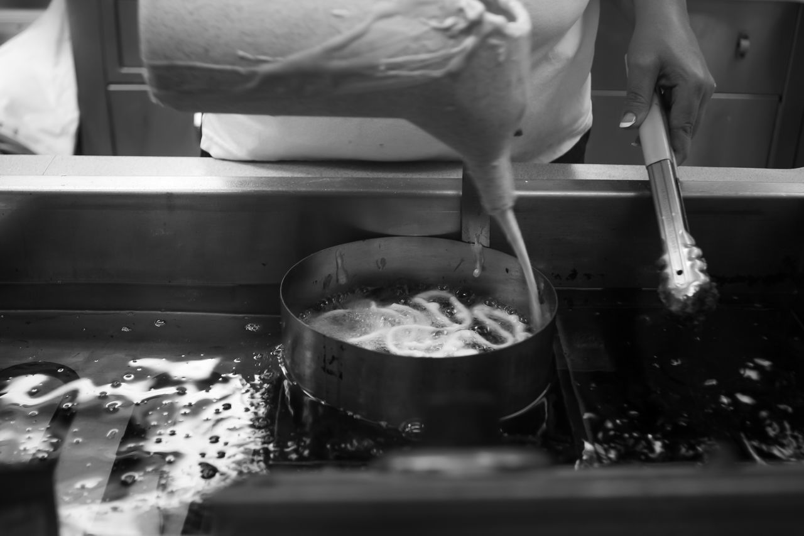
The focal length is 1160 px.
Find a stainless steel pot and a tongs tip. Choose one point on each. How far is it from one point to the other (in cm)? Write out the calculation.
Stainless steel pot: at (408, 374), depth ≈ 85.6 cm
Tongs tip: at (689, 297), depth ≈ 93.1 cm
Gap across the image ≈ 23.2 cm
Depth gap = 93.1 - 85.6 = 7.5 cm
Distance = √(gap across the image² + depth gap²) = √(23.2² + 7.5²) = 24.4 cm
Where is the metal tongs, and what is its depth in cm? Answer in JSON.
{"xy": [673, 224], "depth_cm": 98.1}
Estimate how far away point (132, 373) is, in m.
0.955
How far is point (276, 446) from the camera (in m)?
0.878
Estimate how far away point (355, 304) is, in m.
1.016
